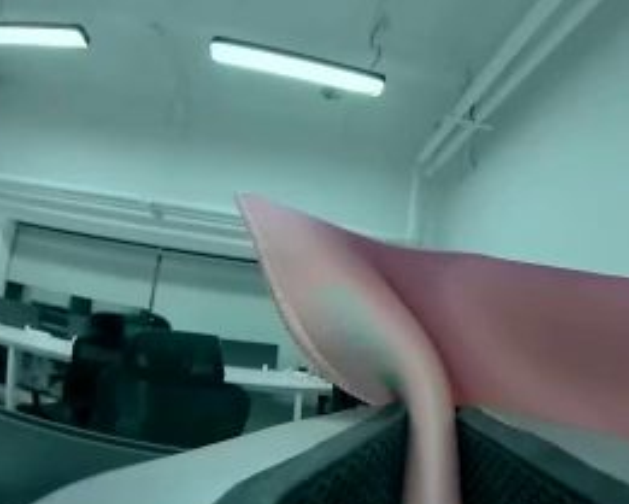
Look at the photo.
What's the as-the-crow-flies distance from pixel [555, 13] to pixel [215, 8]?
a) 2.45 metres b) 1.73 metres
a)
am i right that pixel [121, 305] is further from camera than pixel [555, 13]
a) No b) Yes
b)
Which lies at the greater depth: pixel [215, 8] or pixel [389, 179]?
a) pixel [389, 179] b) pixel [215, 8]
a)
From where this photo was taken, how far away is pixel [184, 300]?
a) 2.33 metres b) 3.69 metres c) 1.47 metres
b)
